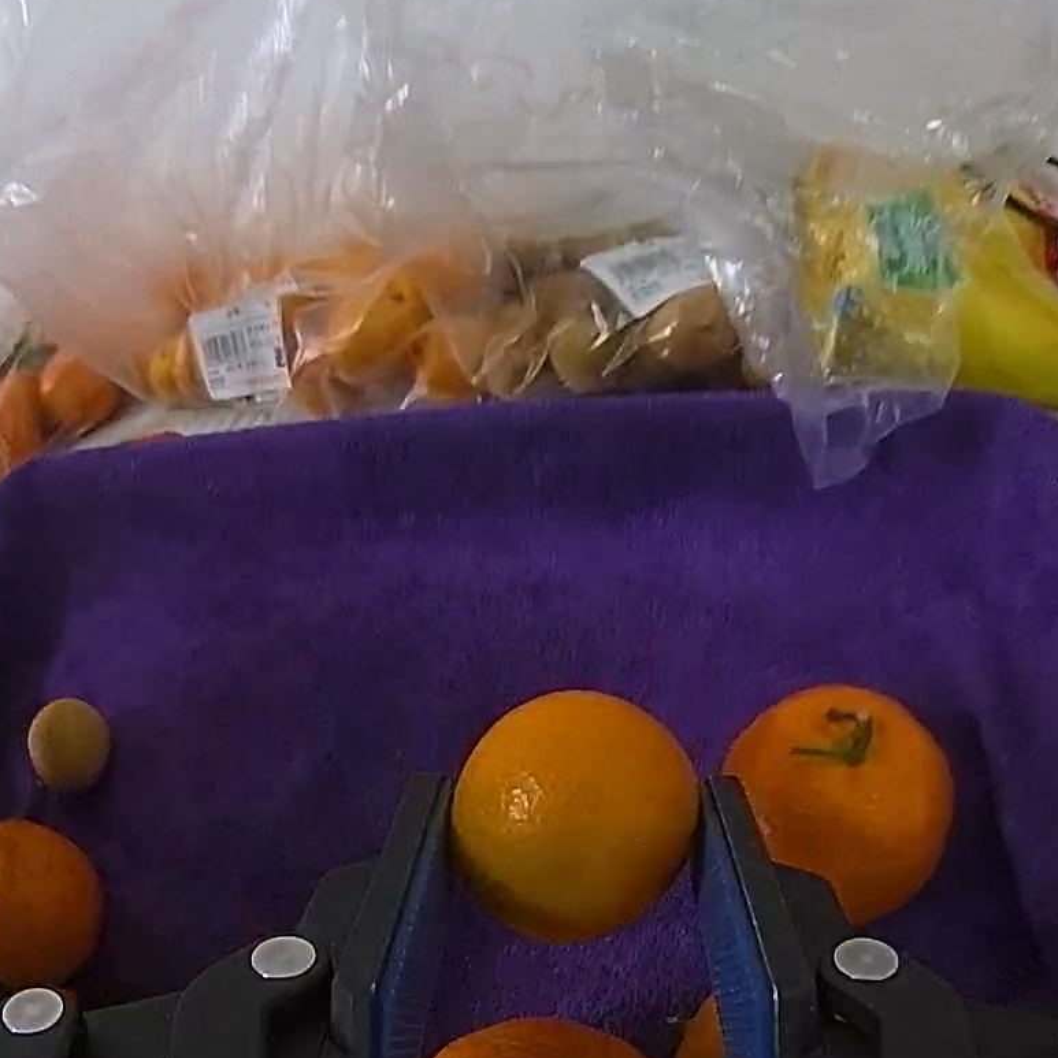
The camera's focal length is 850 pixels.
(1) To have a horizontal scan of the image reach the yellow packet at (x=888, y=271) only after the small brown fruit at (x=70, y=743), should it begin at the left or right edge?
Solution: left
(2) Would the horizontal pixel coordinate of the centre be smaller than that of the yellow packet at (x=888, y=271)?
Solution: yes
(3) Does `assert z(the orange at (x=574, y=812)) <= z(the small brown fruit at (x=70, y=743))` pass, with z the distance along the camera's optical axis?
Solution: yes
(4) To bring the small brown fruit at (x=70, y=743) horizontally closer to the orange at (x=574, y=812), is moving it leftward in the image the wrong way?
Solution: yes
